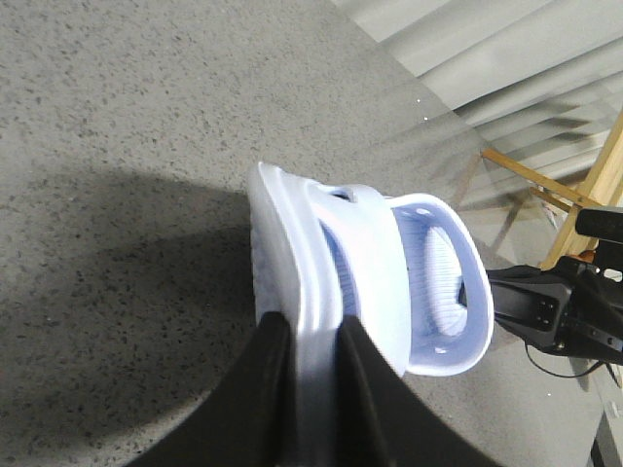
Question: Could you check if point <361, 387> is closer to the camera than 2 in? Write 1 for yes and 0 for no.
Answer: 0

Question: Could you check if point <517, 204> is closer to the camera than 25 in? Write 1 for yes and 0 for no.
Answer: 0

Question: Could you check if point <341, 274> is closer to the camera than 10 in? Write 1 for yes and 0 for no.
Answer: 1

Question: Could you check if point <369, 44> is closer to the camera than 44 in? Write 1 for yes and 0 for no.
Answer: 1

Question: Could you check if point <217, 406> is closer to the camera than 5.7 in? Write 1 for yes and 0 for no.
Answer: 1

